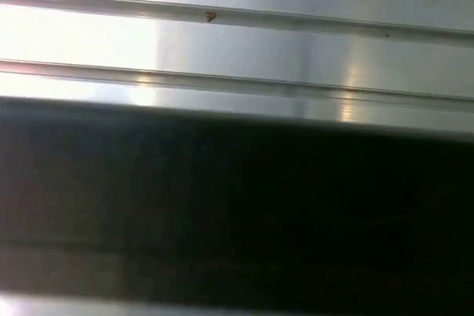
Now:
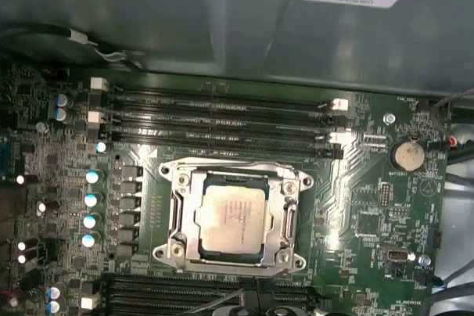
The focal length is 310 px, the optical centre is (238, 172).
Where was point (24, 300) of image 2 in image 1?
out of view
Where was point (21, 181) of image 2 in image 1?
out of view
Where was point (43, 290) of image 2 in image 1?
out of view
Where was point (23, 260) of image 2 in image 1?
out of view
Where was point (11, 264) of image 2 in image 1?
out of view
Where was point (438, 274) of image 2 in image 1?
out of view
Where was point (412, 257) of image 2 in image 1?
out of view
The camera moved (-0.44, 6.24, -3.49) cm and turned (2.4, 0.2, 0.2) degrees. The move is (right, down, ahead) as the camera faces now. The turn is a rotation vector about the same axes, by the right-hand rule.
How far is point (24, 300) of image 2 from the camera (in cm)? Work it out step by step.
Match in image 1: out of view, so can't triangulate
Estimated depth ≈ 20.6 cm
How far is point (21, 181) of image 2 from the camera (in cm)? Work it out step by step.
Match in image 1: out of view, so can't triangulate
Estimated depth ≈ 19.1 cm
